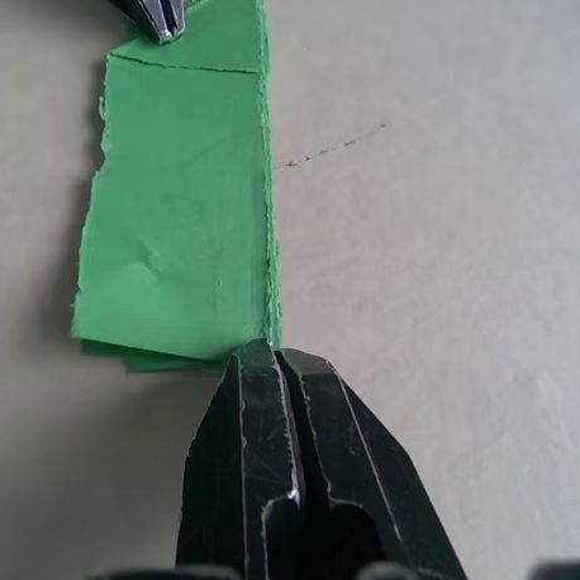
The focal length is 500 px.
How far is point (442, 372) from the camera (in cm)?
11.1
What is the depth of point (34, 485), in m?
0.097
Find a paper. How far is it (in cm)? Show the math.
Position in the image: (179, 279)
Edge pixels: (94, 180), (271, 180)
Apparent size = 271 - 94 = 177 px
Actual size ≈ 4.2 cm
Depth = focal length × actual size / apparent size = 500 × 4.2 / 177 = 11.9 cm
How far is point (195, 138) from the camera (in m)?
0.121
